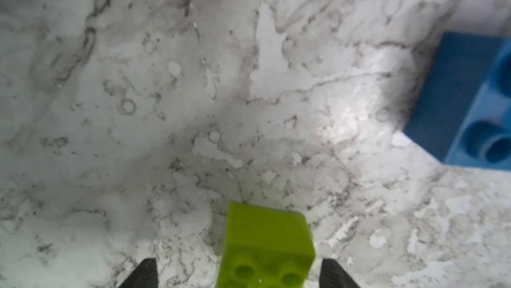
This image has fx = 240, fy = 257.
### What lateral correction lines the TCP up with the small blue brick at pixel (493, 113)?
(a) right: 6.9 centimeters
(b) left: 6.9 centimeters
(a)

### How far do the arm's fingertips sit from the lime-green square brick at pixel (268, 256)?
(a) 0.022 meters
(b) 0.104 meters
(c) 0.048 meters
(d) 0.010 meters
(a)

